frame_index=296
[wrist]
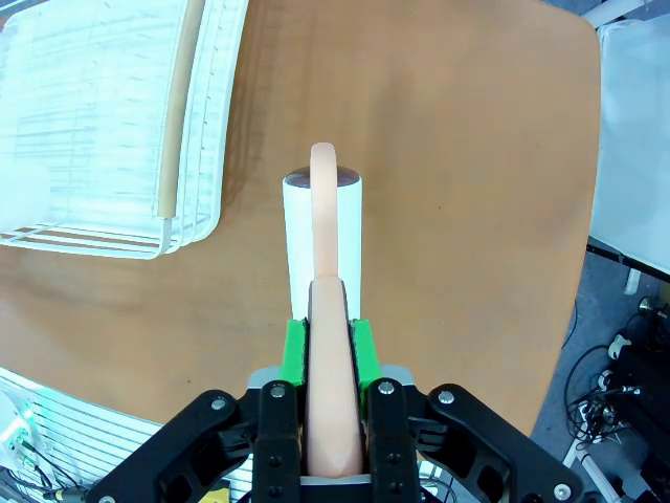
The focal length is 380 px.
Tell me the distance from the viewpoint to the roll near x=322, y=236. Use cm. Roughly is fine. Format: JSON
{"result_cm": 17}
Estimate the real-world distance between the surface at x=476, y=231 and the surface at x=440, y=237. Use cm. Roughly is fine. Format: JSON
{"result_cm": 4}
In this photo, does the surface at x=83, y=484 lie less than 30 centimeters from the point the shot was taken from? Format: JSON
{"result": false}
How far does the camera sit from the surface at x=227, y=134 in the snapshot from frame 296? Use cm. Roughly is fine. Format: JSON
{"result_cm": 38}
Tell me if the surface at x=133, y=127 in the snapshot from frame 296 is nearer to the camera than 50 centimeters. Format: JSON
{"result": true}
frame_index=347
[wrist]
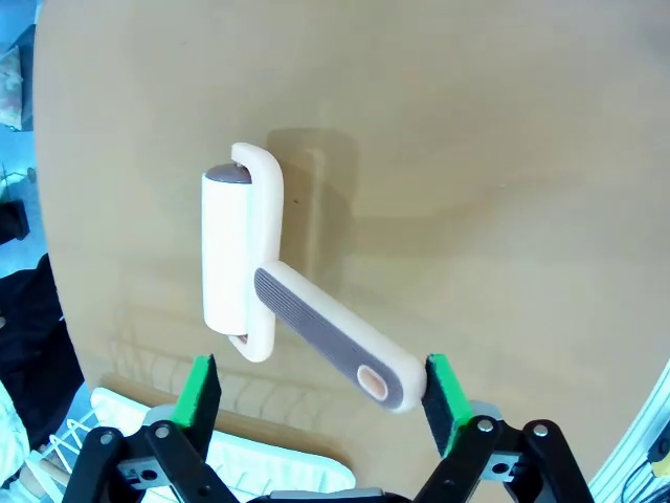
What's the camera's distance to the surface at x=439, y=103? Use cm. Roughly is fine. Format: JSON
{"result_cm": 21}
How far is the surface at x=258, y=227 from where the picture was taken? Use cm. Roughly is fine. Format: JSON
{"result_cm": 20}
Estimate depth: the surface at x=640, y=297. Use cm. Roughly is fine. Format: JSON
{"result_cm": 22}
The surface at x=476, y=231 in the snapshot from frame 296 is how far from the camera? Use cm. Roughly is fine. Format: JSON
{"result_cm": 40}
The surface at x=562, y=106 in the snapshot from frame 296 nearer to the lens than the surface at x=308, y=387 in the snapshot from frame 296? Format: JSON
{"result": false}
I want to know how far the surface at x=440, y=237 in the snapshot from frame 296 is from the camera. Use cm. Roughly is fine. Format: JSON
{"result_cm": 40}
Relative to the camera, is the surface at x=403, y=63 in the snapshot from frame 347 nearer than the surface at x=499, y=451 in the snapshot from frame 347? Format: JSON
{"result": false}
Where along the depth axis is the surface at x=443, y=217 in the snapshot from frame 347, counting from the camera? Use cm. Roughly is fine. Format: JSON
{"result_cm": 23}
